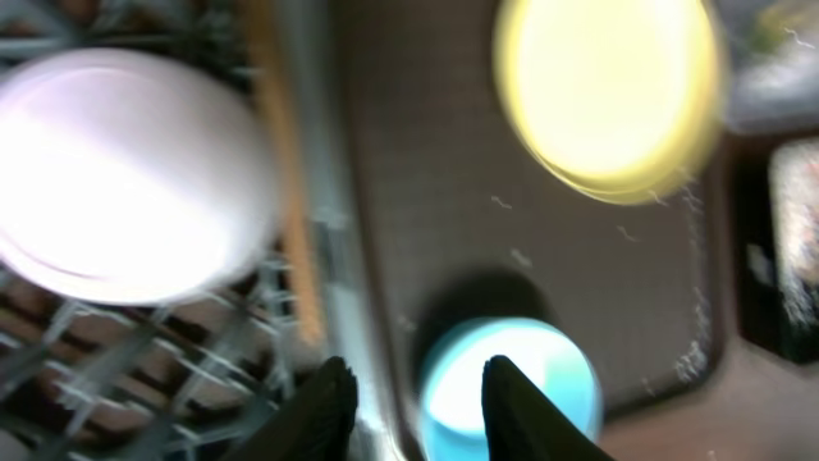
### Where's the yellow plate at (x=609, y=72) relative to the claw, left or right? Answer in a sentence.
The yellow plate at (x=609, y=72) lies to the gripper's right.

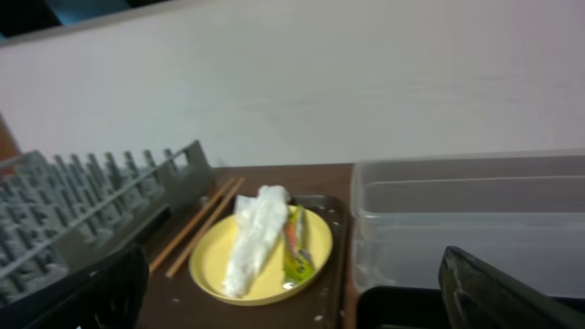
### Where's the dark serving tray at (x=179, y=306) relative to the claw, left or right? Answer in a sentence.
The dark serving tray at (x=179, y=306) lies to the gripper's left.

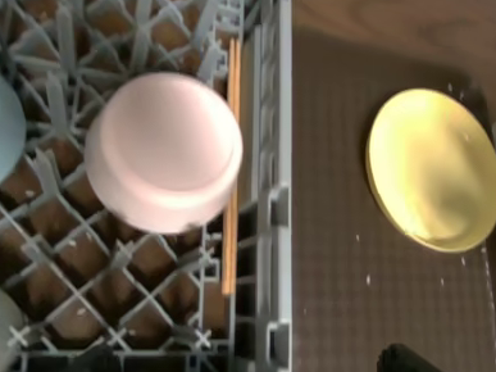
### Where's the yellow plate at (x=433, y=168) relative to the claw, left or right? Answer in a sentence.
The yellow plate at (x=433, y=168) lies to the gripper's right.

